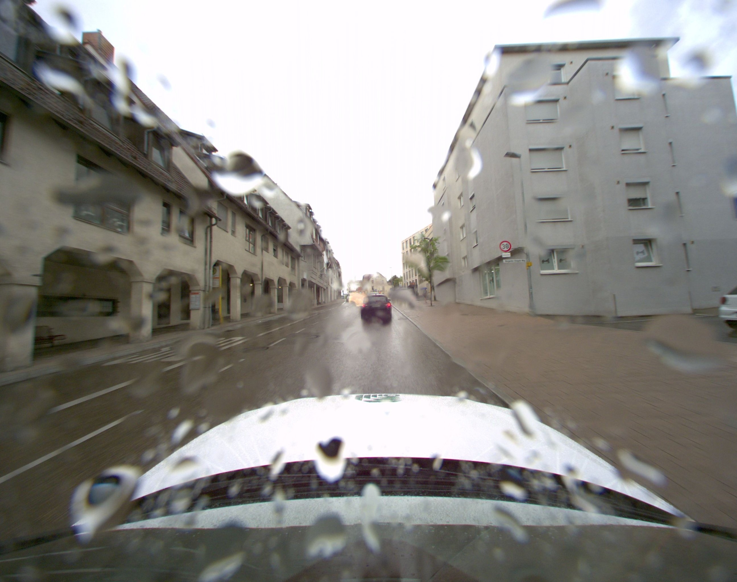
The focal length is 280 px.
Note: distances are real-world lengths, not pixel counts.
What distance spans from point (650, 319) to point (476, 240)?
11.1 metres

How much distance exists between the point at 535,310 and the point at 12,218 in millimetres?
18497

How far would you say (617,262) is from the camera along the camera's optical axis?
41.8 ft

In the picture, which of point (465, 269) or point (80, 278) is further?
point (465, 269)

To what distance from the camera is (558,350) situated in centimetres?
634

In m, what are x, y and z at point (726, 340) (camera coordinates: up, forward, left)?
(-1.14, 6.26, -8.00)

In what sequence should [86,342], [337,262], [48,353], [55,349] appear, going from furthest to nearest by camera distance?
[337,262]
[86,342]
[55,349]
[48,353]

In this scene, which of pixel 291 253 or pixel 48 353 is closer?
pixel 48 353

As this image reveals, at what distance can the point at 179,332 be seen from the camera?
13.1m

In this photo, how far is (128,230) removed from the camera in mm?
9871

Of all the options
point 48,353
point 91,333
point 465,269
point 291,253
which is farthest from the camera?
point 291,253

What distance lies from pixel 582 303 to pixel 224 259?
19580 mm

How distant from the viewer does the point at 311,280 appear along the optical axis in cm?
3516

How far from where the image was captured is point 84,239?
8.20 metres

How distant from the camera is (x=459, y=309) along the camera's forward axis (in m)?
19.5

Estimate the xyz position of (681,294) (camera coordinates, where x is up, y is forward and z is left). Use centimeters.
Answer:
(-24, 1261, -1406)

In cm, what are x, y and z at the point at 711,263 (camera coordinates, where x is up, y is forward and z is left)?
(130, 1411, -1727)

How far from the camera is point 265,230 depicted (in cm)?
2255

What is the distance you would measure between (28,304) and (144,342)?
378 centimetres

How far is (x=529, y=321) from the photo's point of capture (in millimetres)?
11864

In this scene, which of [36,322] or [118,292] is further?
[118,292]

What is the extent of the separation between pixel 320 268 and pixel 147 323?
29937mm

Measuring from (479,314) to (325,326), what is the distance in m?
8.44
